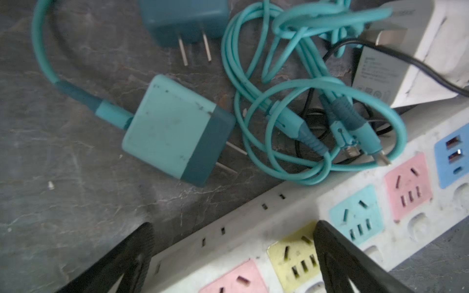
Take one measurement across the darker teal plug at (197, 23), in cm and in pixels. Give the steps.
True span ≈ 4.1 cm
Opposite edges: (143, 23), (227, 23)
Span in the image = 227 − 143 = 84 px
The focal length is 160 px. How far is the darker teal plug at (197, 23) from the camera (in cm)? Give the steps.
Depth = focal length × true span / span in the image = 160 × 4.1 / 84 = 7.8 cm
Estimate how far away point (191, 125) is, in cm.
8.2
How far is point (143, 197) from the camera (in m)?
0.106
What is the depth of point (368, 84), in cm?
11.2
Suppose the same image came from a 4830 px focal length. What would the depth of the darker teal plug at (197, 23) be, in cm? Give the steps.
Depth = focal length × true span / span in the image = 4830 × 4.1 / 84 = 235.8 cm
